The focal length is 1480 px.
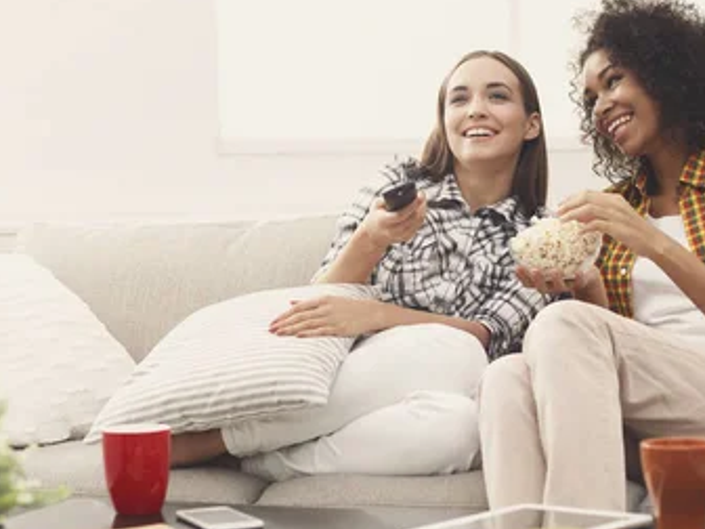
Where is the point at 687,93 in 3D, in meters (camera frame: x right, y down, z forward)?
(0.59, -0.30, 2.60)

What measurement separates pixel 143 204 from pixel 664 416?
6.24 ft

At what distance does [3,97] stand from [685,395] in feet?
6.89

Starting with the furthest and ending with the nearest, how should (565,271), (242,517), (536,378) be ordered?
(565,271) → (536,378) → (242,517)

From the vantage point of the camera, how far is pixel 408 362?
7.67 feet

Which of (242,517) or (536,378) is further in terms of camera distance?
(536,378)

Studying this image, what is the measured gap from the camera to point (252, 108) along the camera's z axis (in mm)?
3999

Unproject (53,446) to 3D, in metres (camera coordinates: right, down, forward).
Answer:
(-0.50, 0.30, 2.48)

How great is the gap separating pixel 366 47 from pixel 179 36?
60cm

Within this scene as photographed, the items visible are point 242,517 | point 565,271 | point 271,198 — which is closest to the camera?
point 242,517

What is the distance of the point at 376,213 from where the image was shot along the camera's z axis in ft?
8.41

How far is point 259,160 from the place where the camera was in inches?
150

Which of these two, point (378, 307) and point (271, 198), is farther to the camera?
point (271, 198)

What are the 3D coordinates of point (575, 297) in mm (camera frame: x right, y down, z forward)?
(379, 55, 2499)

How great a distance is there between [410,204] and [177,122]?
52.4 inches

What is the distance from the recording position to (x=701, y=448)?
4.80ft

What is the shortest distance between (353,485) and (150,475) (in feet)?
1.83

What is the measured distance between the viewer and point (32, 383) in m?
2.49

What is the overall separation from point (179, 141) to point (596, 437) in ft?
6.84

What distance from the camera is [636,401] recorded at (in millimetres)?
2104

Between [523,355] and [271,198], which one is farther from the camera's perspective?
[271,198]

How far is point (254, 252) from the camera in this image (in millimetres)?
2775

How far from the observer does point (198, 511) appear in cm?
171
